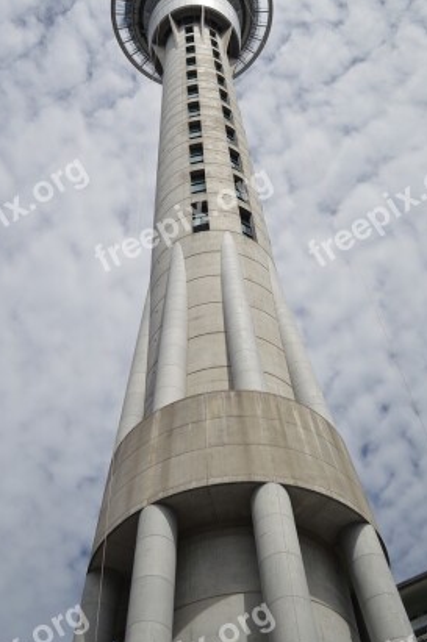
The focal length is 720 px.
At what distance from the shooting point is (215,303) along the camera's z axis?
33.6 metres

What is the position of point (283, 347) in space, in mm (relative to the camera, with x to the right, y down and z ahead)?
(3287, 1227, 33928)

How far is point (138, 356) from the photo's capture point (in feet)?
114

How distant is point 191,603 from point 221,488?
12.7ft

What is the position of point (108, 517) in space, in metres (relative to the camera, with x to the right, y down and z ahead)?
(-3.71, 6.95, 26.28)

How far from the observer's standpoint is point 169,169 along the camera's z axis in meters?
43.6

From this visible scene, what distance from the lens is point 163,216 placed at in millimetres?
40927

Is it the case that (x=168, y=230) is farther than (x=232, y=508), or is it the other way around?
(x=168, y=230)

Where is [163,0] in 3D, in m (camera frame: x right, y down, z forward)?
(-4.26, -27.15, 59.57)

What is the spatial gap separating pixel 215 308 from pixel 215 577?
488 inches

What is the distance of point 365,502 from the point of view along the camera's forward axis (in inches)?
1080

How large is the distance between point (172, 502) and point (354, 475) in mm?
7372

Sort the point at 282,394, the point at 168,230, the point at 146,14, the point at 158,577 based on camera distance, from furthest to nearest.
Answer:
1. the point at 146,14
2. the point at 168,230
3. the point at 282,394
4. the point at 158,577

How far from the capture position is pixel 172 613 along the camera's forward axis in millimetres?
23358

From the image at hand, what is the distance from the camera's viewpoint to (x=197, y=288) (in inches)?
1365

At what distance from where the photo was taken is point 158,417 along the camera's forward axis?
27580 mm

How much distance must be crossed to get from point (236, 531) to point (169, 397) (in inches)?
228

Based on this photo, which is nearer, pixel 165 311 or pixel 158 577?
pixel 158 577

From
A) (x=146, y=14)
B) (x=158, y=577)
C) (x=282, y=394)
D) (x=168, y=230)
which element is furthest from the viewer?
(x=146, y=14)

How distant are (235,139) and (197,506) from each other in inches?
1092

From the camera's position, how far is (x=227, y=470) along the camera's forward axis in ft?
81.1

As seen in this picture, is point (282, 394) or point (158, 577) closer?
point (158, 577)

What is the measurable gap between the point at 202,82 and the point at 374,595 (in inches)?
1468
